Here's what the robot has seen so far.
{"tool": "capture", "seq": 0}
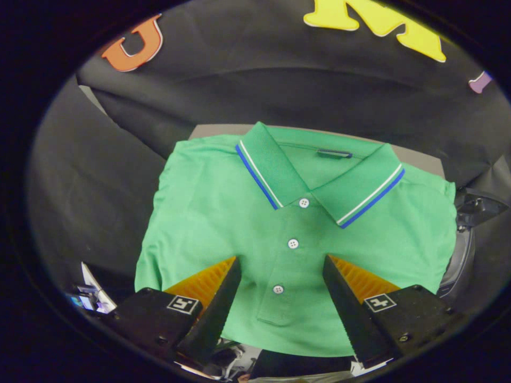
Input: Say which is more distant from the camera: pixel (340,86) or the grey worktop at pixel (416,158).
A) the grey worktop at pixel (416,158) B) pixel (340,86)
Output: B) pixel (340,86)
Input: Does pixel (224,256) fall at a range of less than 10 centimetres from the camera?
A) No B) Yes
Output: A) No
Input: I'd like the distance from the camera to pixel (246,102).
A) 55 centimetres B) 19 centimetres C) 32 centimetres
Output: A) 55 centimetres
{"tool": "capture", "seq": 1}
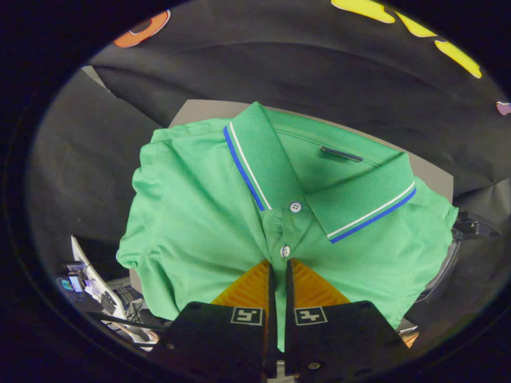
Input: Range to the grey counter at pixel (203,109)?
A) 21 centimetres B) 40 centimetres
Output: A) 21 centimetres
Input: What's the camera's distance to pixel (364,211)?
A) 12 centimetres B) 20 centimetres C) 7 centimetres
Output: A) 12 centimetres
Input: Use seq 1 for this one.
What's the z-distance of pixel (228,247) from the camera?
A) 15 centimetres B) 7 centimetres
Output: A) 15 centimetres
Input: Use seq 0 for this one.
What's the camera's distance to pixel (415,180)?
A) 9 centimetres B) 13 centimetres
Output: B) 13 centimetres
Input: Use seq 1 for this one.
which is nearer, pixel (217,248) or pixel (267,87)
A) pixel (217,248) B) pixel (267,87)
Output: A) pixel (217,248)
